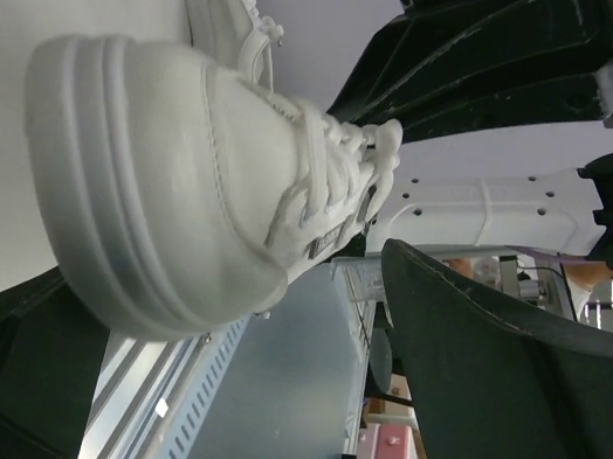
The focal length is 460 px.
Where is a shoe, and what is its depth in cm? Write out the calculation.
Location: (229, 29)
Edge pixels: (193, 40), (256, 5)
Size in pixels = sqrt((256 - 193)**2 + (40 - 5)**2) = 72 px
Real size ~ 7.5 cm
Distance from the camera = focal length * real size / size in pixels = 460 * 7.5 / 72 = 47.9 cm
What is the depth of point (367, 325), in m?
1.05
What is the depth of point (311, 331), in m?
0.71
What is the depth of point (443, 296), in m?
0.10
